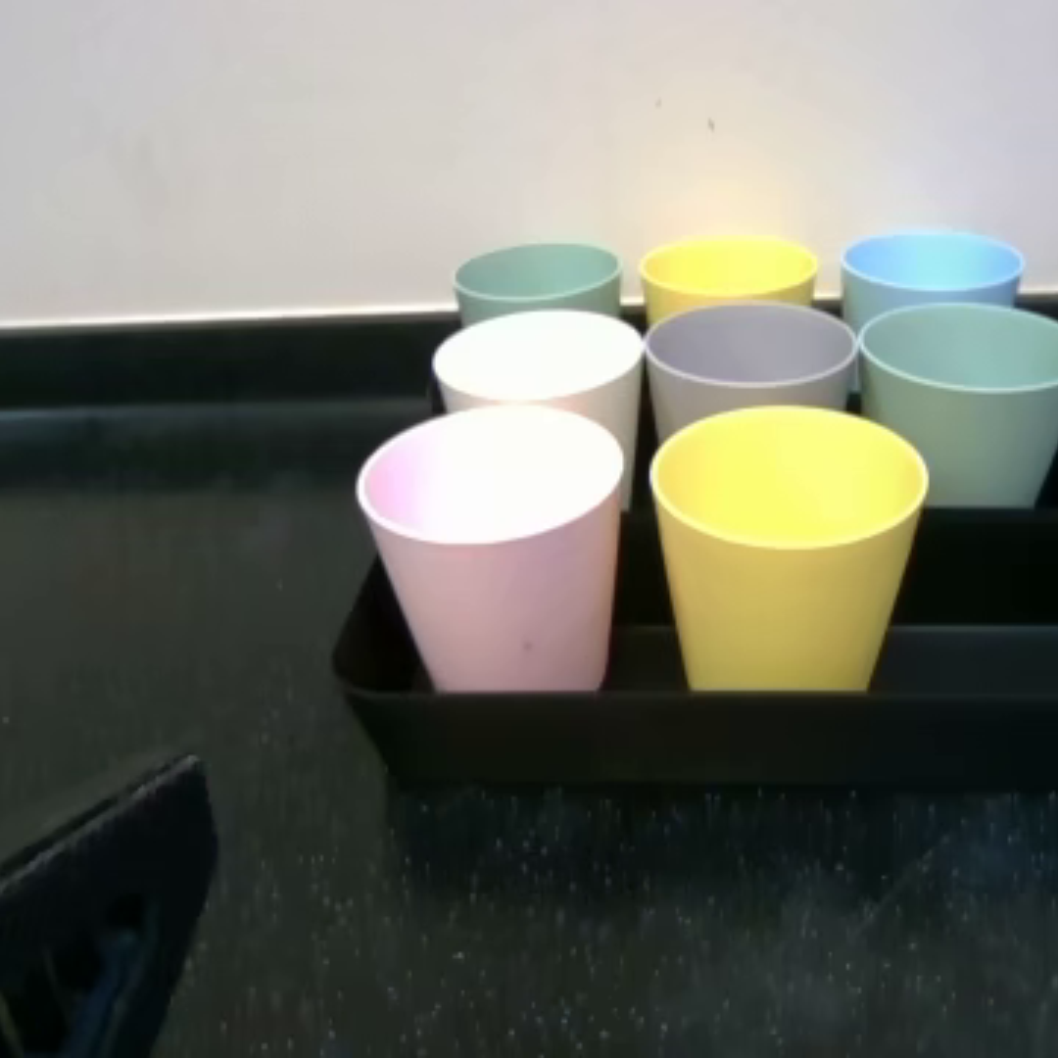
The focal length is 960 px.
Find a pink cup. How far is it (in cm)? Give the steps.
Pixel: (489, 489)
Edges: (489, 409), (489, 689)
Size in pixels = 689 - 409 = 280 px
Actual size ~ 8.1 cm
Depth = focal length * actual size / size in pixels = 960 * 8.1 / 280 = 27.8 cm
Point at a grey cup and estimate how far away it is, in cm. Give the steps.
Pixel: (742, 354)
Edges: (651, 379), (853, 342)
Size in pixels = sqrt((853 - 651)**2 + (379 - 342)**2) = 205 px
Actual size ~ 7.3 cm
Depth = focal length * actual size / size in pixels = 960 * 7.3 / 205 = 34.2 cm
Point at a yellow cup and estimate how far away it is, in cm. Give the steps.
Pixel: (789, 483)
Edges: (789, 407), (789, 689)
Size in pixels = 689 - 407 = 282 px
Actual size ~ 8.3 cm
Depth = focal length * actual size / size in pixels = 960 * 8.3 / 282 = 28.3 cm
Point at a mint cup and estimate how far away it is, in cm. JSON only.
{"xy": [1003, 354], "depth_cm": 34.0}
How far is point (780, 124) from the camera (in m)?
0.426
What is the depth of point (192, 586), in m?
0.383
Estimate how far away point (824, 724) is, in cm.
25.3
